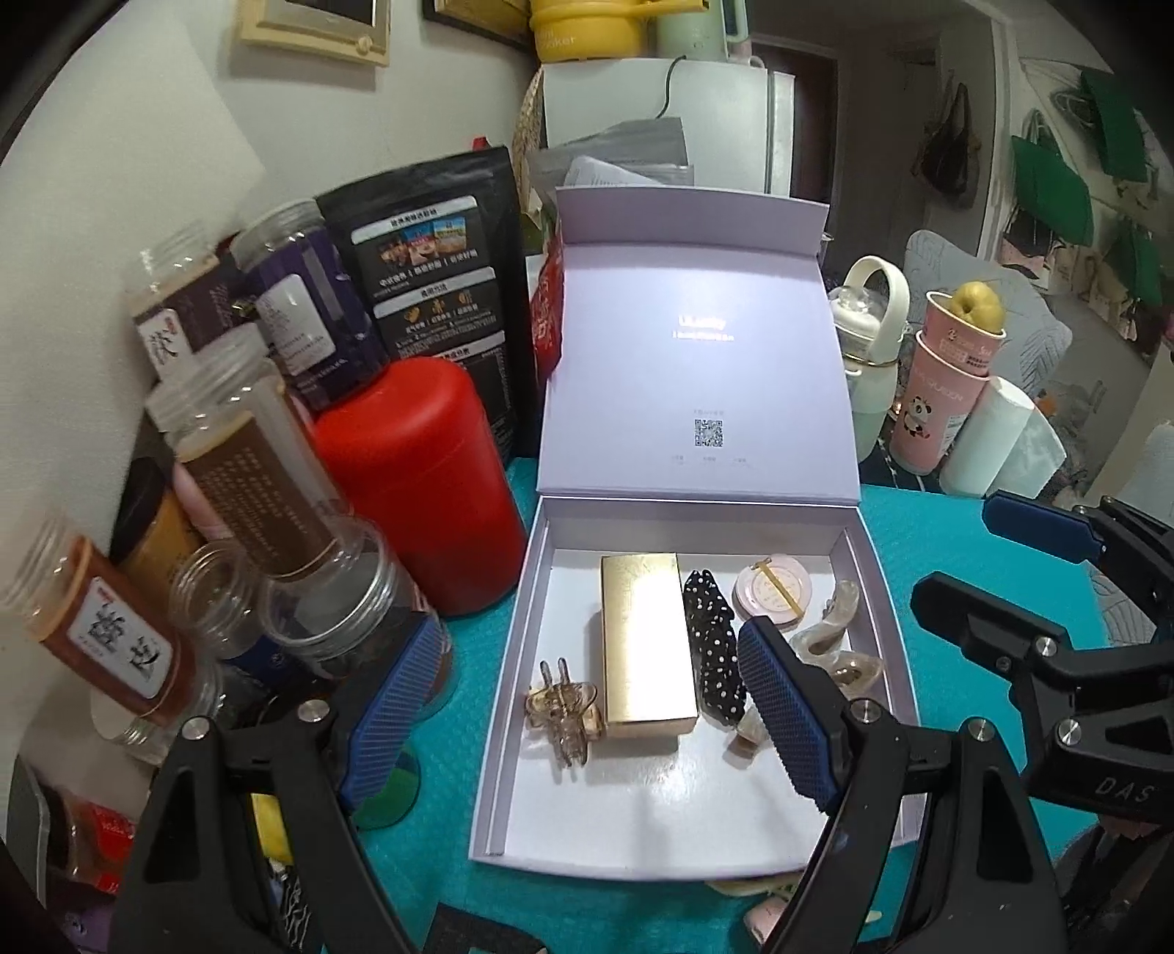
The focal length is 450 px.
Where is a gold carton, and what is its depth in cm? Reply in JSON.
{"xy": [650, 697], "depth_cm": 19.9}
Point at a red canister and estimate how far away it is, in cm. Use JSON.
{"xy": [409, 448], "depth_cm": 20.9}
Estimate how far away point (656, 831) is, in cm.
19.4
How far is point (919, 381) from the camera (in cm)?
32.6
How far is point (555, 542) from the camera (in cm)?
32.6
